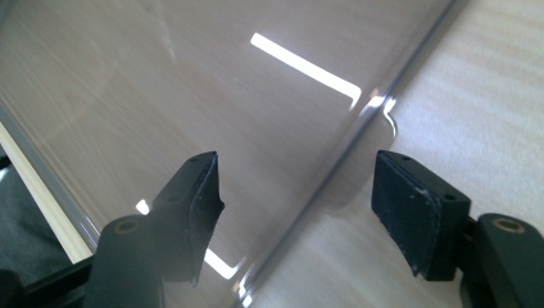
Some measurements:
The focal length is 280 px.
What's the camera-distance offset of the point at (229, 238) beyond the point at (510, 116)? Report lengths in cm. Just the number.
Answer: 3.7
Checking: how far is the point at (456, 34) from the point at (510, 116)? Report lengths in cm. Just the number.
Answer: 3.6
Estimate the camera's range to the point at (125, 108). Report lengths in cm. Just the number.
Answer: 16.9
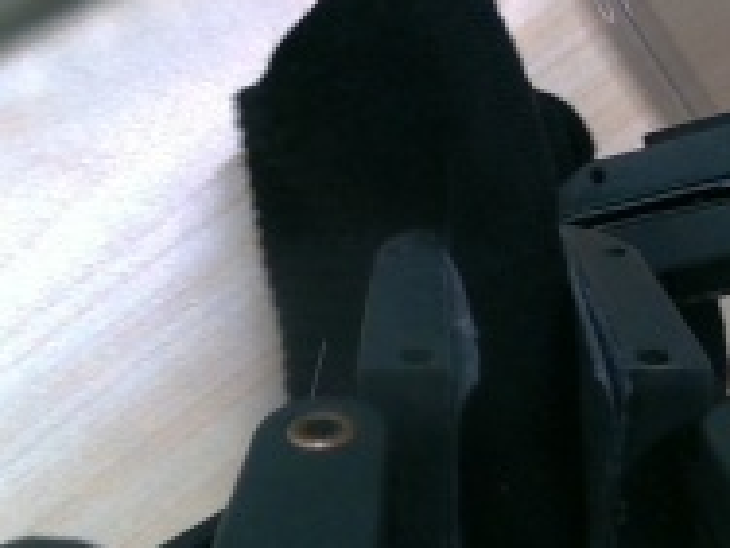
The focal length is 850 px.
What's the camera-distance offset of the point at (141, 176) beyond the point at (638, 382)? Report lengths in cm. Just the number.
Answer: 8.7
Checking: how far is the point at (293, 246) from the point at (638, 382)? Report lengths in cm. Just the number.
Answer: 8.5
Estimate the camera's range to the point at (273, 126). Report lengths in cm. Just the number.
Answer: 14.9
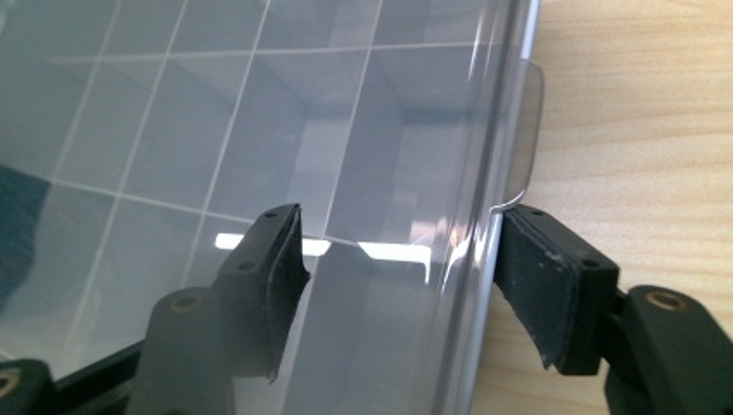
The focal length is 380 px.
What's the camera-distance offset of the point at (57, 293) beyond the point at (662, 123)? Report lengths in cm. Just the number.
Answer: 5.0
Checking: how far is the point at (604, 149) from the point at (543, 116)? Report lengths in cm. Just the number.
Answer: 3.1
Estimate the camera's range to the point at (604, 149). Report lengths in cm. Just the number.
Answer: 16.7
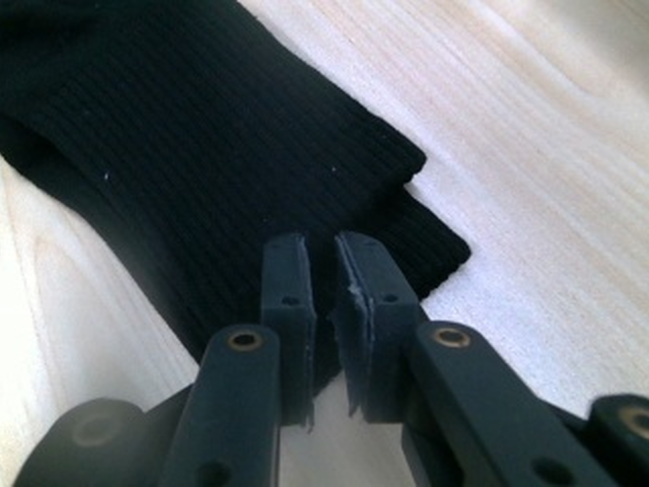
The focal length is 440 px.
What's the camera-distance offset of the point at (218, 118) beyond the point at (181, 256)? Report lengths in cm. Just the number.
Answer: 2.3
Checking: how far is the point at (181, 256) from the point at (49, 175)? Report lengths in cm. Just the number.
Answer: 6.4
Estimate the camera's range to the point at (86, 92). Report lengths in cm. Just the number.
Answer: 13.8
